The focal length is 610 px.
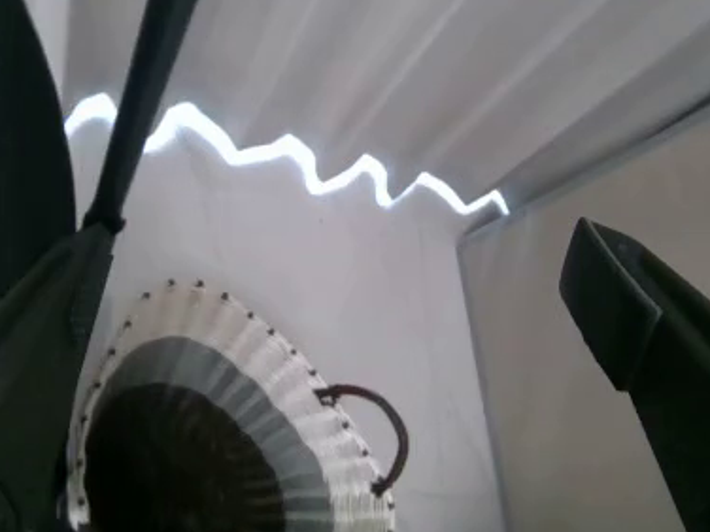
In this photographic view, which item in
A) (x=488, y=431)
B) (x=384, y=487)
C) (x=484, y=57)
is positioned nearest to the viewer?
(x=384, y=487)

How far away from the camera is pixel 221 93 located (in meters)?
1.260

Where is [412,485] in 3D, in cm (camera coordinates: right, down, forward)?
(11.6, 45.7, 130.5)

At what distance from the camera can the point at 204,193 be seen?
1.312m

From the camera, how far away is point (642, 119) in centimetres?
134.4

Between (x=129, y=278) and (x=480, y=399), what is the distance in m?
0.837

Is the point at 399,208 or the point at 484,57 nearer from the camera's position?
the point at 484,57

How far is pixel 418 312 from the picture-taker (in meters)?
1.473

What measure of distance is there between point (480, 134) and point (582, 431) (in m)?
0.665

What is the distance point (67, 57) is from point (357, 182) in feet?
2.332

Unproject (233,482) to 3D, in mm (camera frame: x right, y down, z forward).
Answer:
(-214, 378, 1065)

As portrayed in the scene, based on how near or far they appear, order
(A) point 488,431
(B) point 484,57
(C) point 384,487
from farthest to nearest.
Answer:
1. (A) point 488,431
2. (B) point 484,57
3. (C) point 384,487

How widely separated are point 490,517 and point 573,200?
0.718 meters

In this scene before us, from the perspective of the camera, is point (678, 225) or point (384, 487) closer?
point (384, 487)

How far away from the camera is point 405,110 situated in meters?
1.336

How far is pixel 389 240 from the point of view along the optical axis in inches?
59.23

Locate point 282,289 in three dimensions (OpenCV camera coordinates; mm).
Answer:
(-160, 50, 1325)

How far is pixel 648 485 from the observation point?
113.2 cm

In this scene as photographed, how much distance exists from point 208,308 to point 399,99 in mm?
707

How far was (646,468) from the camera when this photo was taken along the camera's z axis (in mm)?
1145

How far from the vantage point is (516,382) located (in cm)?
142.2

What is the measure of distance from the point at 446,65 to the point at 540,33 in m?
0.176
